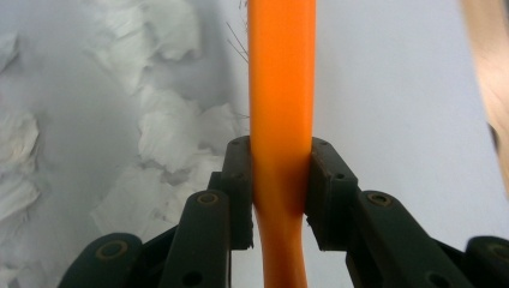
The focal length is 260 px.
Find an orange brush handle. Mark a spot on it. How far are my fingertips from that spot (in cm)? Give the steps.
Where the fingertips would meet: pixel (274, 163), depth ≈ 11.2 cm
Orange brush handle: pixel (281, 19), depth ≈ 7.9 cm
Forward = object depth − fingertip depth = 7.9 − 11.2 = -3.3 cm
Right of the fingertips ≈ -0.1 cm
Down from the fingertips ≈ -4.6 cm
Total distance = √(forward² + right² + down²) = √((-3.3)² + (-0.1)² + (-4.6)²) = 5.7 cm
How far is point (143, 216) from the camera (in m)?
0.17
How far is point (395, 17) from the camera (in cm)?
23.5
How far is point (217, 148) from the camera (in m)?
0.19
